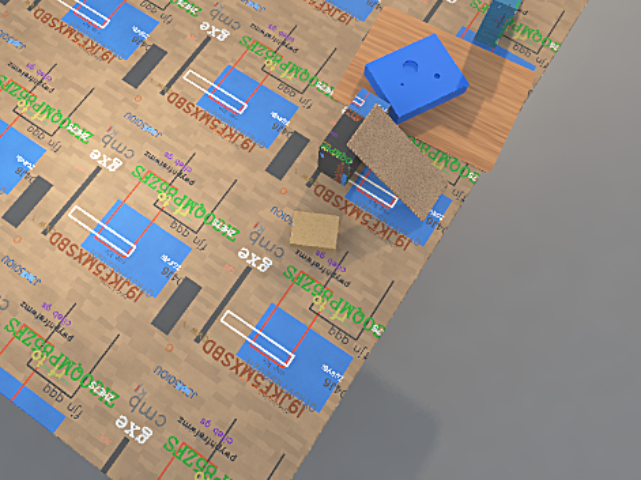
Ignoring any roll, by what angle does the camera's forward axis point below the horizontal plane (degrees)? 75
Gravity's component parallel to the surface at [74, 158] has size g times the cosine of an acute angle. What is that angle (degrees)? 90
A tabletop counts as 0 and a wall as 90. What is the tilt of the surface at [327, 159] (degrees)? 89
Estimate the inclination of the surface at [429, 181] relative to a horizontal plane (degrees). 33
